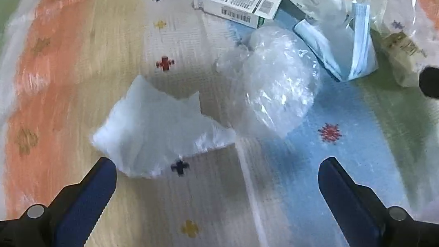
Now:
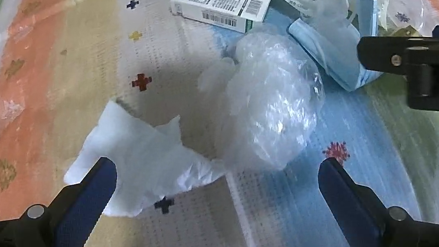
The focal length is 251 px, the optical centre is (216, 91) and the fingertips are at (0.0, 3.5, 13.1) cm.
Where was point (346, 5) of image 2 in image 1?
[345, 10]
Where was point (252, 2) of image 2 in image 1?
[264, 3]
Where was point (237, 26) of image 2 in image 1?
[251, 22]
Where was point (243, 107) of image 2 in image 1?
[254, 82]
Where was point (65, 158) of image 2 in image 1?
[89, 126]
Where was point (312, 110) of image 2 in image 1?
[310, 90]
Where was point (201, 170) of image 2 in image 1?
[216, 135]
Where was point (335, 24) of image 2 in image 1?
[334, 26]
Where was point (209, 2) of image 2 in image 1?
[227, 0]
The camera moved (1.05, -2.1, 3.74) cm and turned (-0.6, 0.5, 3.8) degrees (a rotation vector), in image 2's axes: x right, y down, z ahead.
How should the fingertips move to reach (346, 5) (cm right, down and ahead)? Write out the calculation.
In image 1: (345, 10)
Lens distortion: too large to triangulate
Depth by eye ≈ 18.3 cm
Right of the camera ≈ 11.0 cm
Down from the camera ≈ -7.3 cm
From the fingertips = (right, down, depth) - fingertips = (11.0, -7.3, 18.3) - (0.0, 3.5, 13.1) = (11.0, -10.8, 5.2) cm
Between the fingers? no
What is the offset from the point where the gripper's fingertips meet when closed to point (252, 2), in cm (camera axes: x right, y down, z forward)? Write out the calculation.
In image 1: (264, 3)
Lens distortion: small
With the camera's turn undone = (264, 3) rotated by (0.6, -0.5, -3.8) degrees = (256, -3)
Shift in y = -3 - 2 = -5 px, too small to triangulate
Depth by eye ≈ 24.1 cm
Right of the camera ≈ 3.6 cm
Down from the camera ≈ -9.0 cm
From the fingertips = (right, down, depth) - fingertips = (3.6, -9.0, 24.1) - (0.0, 3.5, 13.1) = (3.6, -12.5, 11.0) cm
Between the fingers? no
